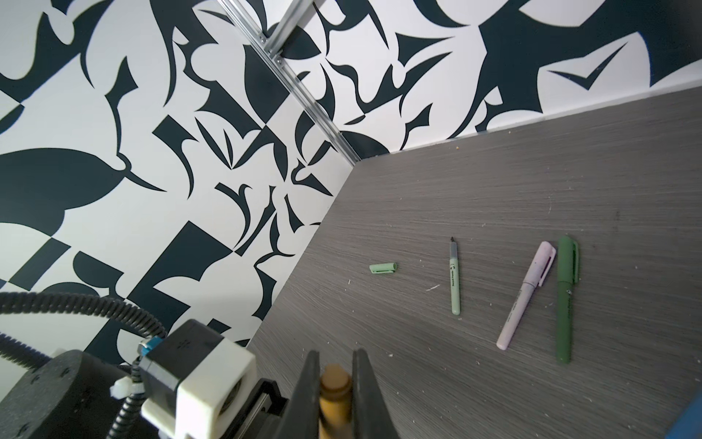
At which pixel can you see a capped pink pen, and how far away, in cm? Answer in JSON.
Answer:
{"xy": [525, 296], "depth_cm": 29.1}

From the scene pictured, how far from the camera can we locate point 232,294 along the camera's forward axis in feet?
2.287

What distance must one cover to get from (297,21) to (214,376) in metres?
0.666

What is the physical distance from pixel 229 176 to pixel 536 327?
0.693m

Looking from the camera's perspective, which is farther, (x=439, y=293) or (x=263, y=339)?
(x=263, y=339)

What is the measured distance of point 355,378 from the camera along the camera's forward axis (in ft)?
0.250

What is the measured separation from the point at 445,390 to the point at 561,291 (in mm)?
170

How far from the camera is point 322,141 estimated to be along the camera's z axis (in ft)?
2.739

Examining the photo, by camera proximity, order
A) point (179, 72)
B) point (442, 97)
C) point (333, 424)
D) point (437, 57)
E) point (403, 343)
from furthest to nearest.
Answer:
point (179, 72) → point (442, 97) → point (437, 57) → point (403, 343) → point (333, 424)

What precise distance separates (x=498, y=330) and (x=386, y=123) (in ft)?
1.809

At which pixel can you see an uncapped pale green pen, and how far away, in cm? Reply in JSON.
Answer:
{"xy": [454, 281], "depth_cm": 36.0}

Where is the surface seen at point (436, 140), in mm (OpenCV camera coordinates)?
(264, -199, 640)

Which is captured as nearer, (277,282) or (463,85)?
(463,85)

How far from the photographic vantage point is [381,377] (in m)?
0.363

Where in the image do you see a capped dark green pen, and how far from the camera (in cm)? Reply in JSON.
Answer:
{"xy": [566, 300], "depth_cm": 26.4}

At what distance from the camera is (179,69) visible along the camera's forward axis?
23.58 inches

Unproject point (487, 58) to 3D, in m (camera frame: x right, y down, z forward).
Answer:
(0.274, -0.276, 0.442)

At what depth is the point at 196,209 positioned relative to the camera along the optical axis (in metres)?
0.636

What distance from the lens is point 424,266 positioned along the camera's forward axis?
16.61 inches

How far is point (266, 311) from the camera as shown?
755 mm
